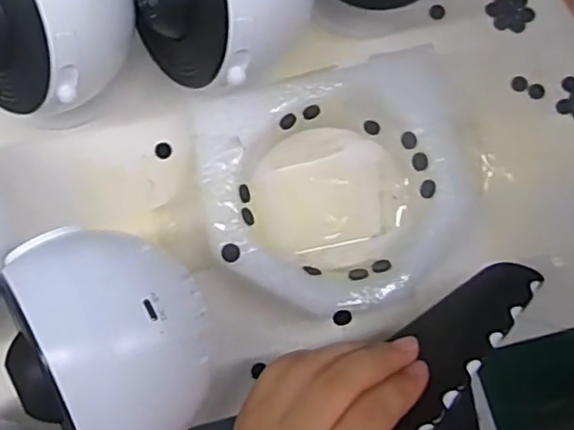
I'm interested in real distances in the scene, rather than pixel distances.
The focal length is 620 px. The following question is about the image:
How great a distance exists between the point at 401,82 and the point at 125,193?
17.5cm

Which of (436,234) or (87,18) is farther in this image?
(436,234)

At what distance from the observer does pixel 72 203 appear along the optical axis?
36.1 centimetres

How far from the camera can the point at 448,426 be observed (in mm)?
354

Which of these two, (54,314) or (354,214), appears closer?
(54,314)

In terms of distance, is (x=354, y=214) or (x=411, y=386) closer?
(x=411, y=386)

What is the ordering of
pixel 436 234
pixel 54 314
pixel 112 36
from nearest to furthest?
pixel 54 314 → pixel 112 36 → pixel 436 234

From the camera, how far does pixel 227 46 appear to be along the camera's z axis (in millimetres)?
293

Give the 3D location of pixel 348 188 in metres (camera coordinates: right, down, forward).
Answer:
(0.038, -0.017, 0.382)

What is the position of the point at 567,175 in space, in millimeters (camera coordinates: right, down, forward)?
(174, -24, 396)

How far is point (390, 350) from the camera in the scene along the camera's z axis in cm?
27.7

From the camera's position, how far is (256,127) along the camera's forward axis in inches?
13.46

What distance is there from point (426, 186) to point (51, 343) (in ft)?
0.709

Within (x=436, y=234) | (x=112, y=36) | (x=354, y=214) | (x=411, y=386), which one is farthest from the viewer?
(x=354, y=214)

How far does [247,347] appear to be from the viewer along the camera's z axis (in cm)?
34.9

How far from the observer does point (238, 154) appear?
0.337 m

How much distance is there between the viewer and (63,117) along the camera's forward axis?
0.376 metres

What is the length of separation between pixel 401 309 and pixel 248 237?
91 mm

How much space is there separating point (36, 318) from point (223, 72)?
0.487ft

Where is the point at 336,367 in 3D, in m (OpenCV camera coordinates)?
(0.021, 0.066, 0.268)

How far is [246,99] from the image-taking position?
13.75 inches

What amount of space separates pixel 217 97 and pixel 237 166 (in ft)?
0.149

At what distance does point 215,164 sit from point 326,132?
84 mm
